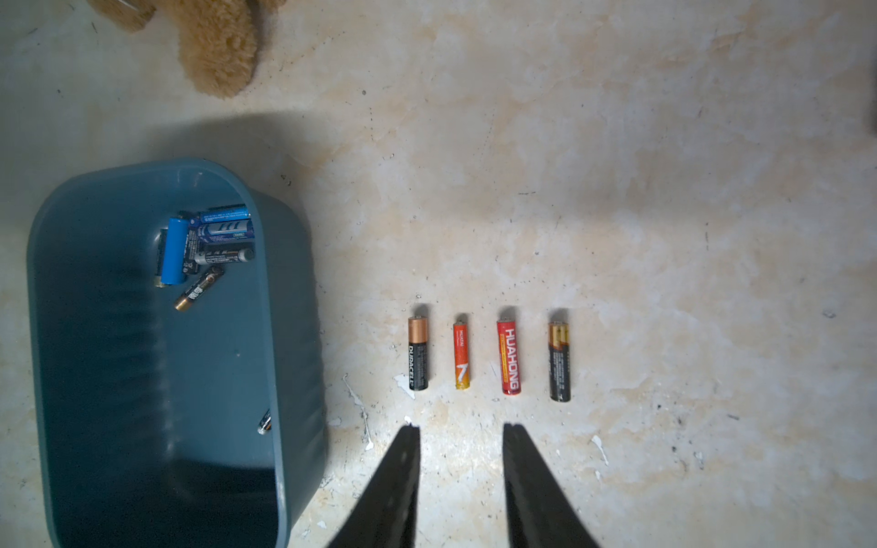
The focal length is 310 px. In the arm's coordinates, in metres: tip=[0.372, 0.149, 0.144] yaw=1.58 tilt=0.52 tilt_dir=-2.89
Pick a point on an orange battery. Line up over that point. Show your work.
Orange battery: pixel (461, 334)
Going straight down, the gripper lands at: (477, 351)
Error right in the picture: about -0.011 m
Error up in the picture: about 0.013 m
Picture right, in the arm's axes = (cos(yaw), sin(yaw)) = (cos(1.58), sin(1.58)) = (-0.009, 1.000)
Picture up, in the arm's axes = (-sin(yaw), cos(yaw)) = (-1.000, -0.009)
Move = error right * picture right + error up * picture up = -0.011 * (-0.009, 1.000) + 0.013 * (-1.000, -0.009) = (-0.013, -0.011) m
New position = tip + move = (0.372, 0.149) + (-0.013, -0.011) = (0.359, 0.138) m
Length of the move = sqrt((-0.013)^2 + (-0.011)^2) = 0.017 m
Lined up before moving (within 0.02 m)? 0.017 < 0.02, so yes
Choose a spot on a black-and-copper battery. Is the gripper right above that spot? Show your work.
Black-and-copper battery: pixel (418, 328)
Going straight down, the gripper lands at: (477, 351)
Error right in the picture: about -0.041 m
Error up in the picture: about 0.016 m
Picture right, in the arm's axes = (cos(yaw), sin(yaw)) = (cos(1.58), sin(1.58)) = (-0.009, 1.000)
Picture up, in the arm's axes = (-sin(yaw), cos(yaw)) = (-1.000, -0.009)
Move = error right * picture right + error up * picture up = -0.041 * (-0.009, 1.000) + 0.016 * (-1.000, -0.009) = (-0.016, -0.041) m
New position = tip + move = (0.372, 0.149) + (-0.016, -0.041) = (0.356, 0.108) m
Length of the move = sqrt((-0.016)^2 + (-0.041)^2) = 0.044 m
Lined up (within 0.02 m)? 0.044 >= 0.02, so no
